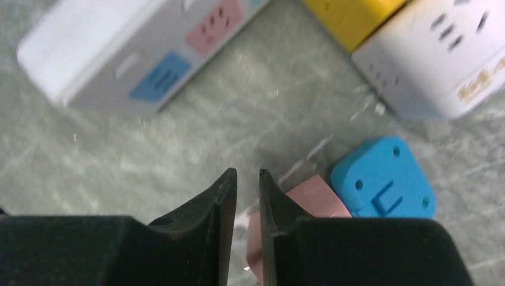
Suppose wrapping paper unrolled sideways across the frame reached the pink cube plug at (309, 202) first and the small blue adapter at (385, 179) second. Which edge, left or right, did it start at? Format: JSON

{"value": "left"}

If a curtain were drawn across the photo starting from the right edge, would the small blue adapter at (385, 179) be hidden before the centre is? Format: JSON

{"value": "yes"}

